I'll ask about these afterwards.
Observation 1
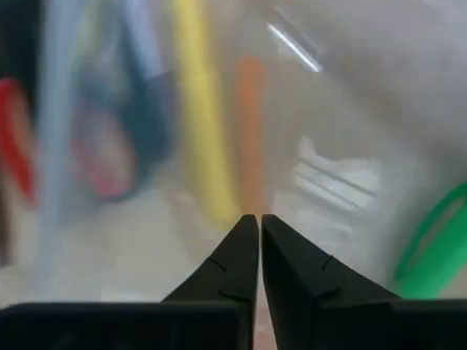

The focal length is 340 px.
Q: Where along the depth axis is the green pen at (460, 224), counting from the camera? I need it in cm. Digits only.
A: 11.0
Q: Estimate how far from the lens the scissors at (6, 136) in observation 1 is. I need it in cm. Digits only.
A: 14.9
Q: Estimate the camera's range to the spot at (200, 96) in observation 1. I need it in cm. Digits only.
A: 11.9
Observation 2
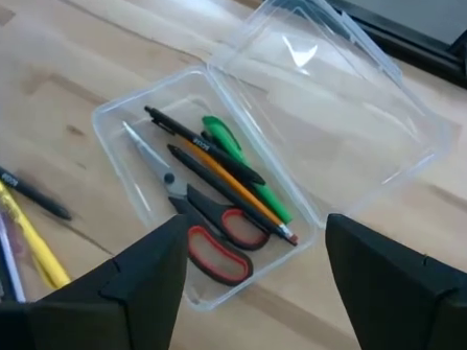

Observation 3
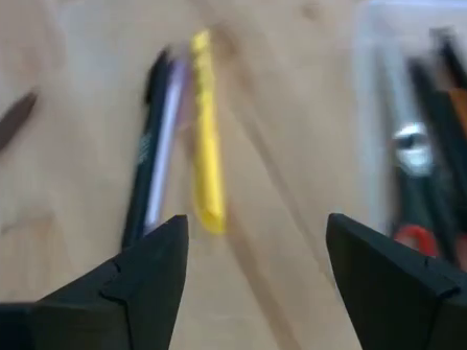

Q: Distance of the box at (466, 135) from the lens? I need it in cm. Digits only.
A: 21.1
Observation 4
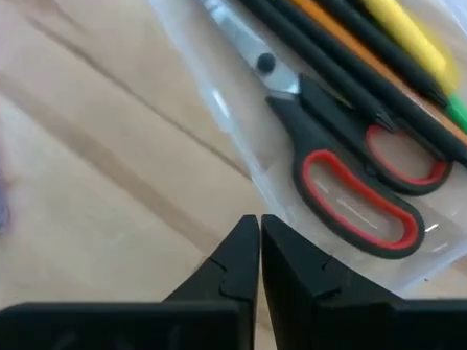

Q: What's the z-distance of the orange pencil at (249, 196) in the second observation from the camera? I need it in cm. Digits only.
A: 31.9
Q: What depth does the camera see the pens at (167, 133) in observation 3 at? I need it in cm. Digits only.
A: 21.3
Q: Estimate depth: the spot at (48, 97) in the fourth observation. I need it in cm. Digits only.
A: 18.7
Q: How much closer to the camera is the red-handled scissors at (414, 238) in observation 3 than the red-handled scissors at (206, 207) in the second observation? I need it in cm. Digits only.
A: 11.8
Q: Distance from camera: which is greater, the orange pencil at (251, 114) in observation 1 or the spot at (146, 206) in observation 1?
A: spot at (146, 206) in observation 1
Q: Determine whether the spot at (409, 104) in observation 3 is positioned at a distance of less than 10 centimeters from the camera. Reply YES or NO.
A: NO
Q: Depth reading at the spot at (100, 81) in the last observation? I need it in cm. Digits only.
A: 18.9
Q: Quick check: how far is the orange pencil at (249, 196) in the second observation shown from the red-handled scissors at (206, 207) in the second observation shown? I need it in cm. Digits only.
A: 4.1
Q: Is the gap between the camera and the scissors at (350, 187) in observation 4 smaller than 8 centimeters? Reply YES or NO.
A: NO
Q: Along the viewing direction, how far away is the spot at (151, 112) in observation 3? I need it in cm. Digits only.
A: 21.7
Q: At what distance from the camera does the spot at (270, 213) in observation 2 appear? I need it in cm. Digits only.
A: 31.3
